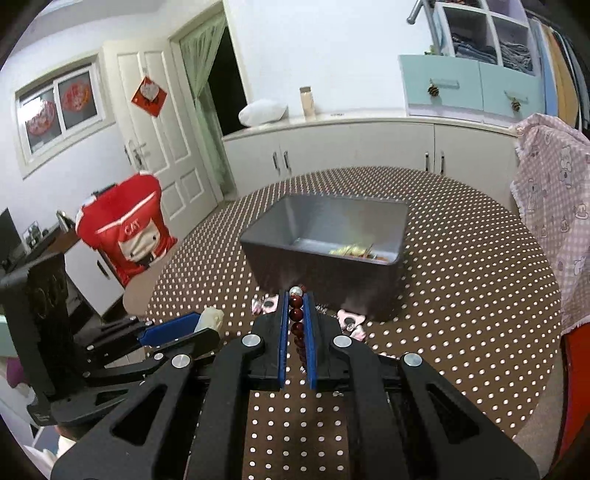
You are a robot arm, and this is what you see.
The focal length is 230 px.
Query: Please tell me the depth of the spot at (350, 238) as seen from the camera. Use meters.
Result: 0.26 m
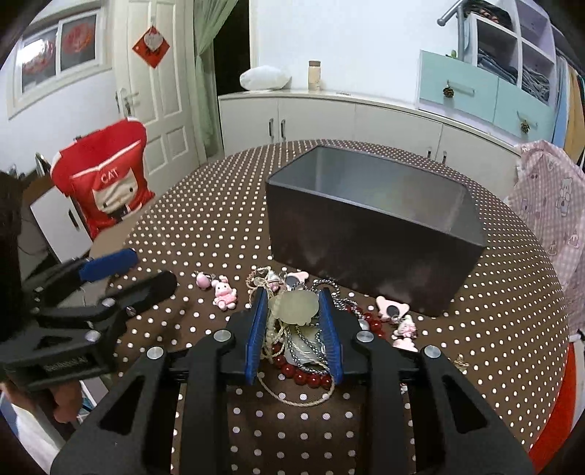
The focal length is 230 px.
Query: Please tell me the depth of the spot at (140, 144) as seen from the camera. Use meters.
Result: 0.71 m
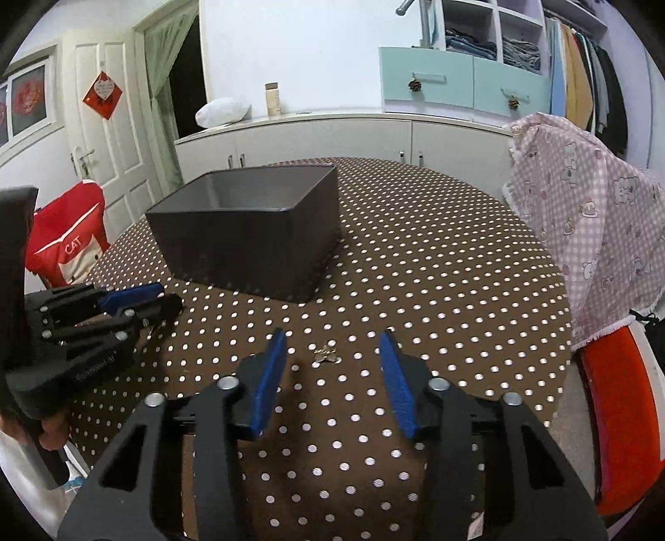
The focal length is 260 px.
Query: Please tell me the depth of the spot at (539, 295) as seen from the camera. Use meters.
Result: 0.15 m
